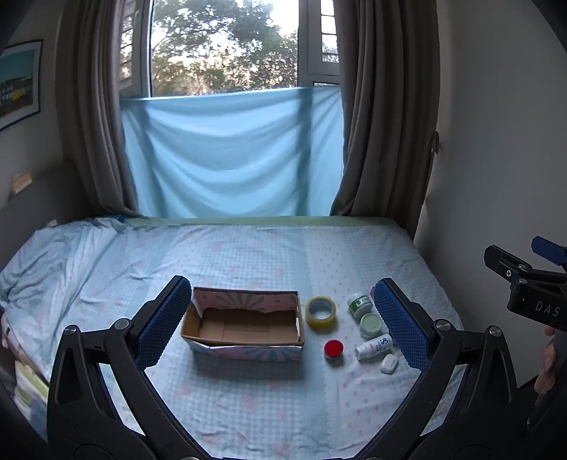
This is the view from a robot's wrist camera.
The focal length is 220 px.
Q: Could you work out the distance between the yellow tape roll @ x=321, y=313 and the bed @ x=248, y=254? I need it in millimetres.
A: 377 millimetres
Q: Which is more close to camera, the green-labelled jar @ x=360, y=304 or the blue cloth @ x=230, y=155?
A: The green-labelled jar
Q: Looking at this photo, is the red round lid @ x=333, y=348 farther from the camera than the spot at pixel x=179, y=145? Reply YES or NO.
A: NO
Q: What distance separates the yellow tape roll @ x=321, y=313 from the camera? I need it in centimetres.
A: 63.9 centimetres
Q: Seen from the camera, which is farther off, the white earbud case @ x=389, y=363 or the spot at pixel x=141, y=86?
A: The spot at pixel x=141, y=86
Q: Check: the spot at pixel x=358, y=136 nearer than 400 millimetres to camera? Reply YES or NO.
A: NO
